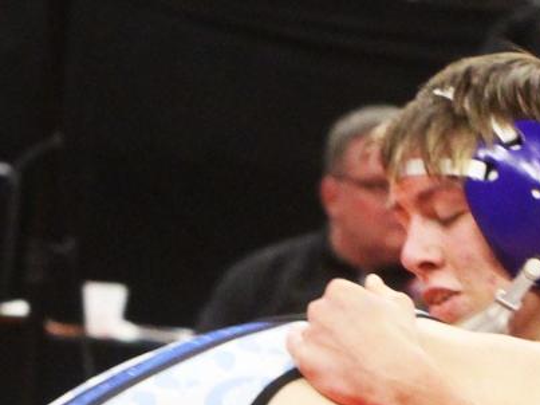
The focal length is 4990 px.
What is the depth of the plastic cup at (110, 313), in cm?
1520.5
